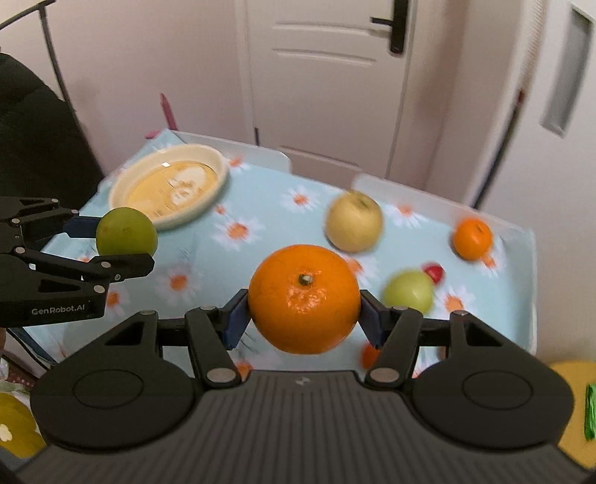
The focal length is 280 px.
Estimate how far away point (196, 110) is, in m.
1.135
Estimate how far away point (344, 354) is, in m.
0.255
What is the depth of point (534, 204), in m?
0.345
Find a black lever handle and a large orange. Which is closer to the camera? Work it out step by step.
Black lever handle: at (398, 25), depth ≈ 82.7 cm
Large orange: at (303, 291), depth ≈ 11.4 cm
Depths: 11.4 < 82.7
Closer: large orange
